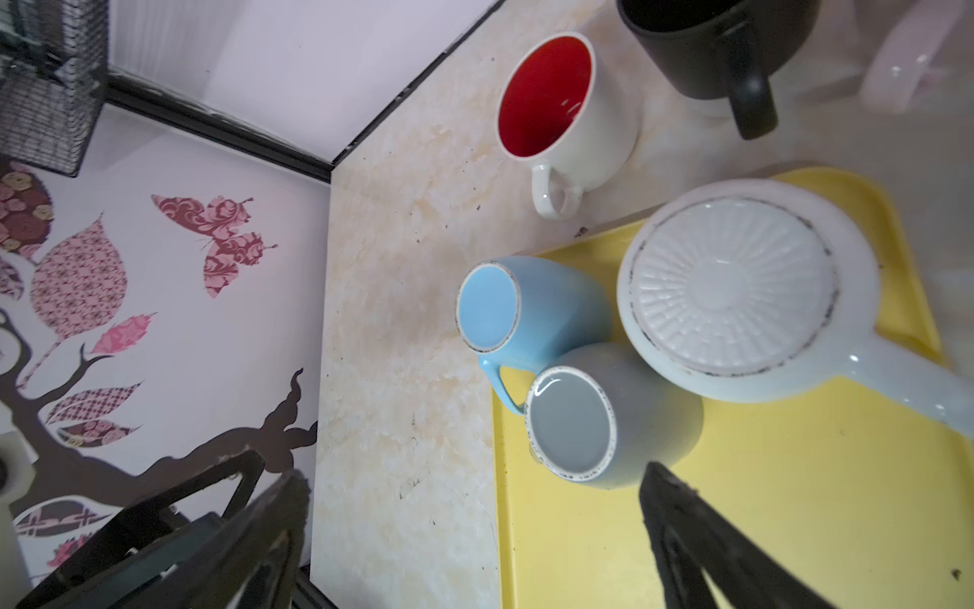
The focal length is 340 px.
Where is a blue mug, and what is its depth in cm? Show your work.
Pixel: (532, 309)
Edge pixels: (479, 358), (578, 271)
Size in pixels = sqrt((578 - 479)**2 + (358 - 271)**2) = 132 px
Physical size ~ 8.8 cm
Distance from the camera = focal length * physical size / size in pixels = 340 * 8.8 / 132 = 22.7 cm
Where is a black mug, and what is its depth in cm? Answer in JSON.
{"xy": [718, 45], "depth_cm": 16.0}
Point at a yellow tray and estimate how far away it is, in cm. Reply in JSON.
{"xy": [840, 478], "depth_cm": 17.4}
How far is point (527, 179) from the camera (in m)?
0.348
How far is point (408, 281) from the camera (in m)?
0.473
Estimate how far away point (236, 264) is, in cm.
62.9
